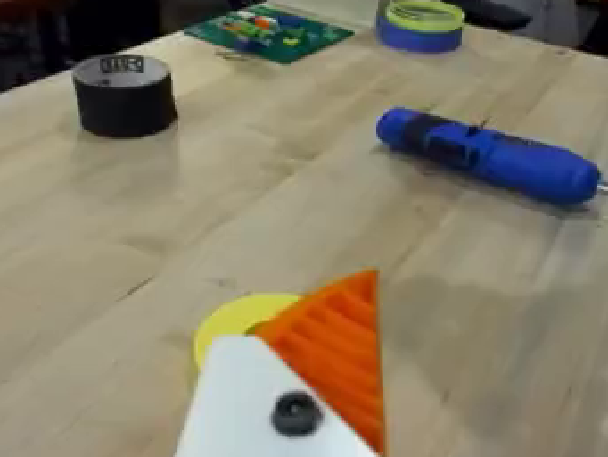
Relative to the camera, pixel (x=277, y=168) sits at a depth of 0.576 metres.
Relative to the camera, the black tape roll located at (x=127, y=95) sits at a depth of 0.589 metres.
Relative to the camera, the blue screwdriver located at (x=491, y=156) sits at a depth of 0.547 metres.
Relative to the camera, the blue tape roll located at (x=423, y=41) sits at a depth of 0.841 metres.
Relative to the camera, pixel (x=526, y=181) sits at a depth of 0.536 metres.
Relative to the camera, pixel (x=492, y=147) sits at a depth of 0.549 metres.
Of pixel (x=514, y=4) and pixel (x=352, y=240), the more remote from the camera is pixel (x=514, y=4).
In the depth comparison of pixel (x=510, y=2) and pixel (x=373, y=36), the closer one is pixel (x=373, y=36).
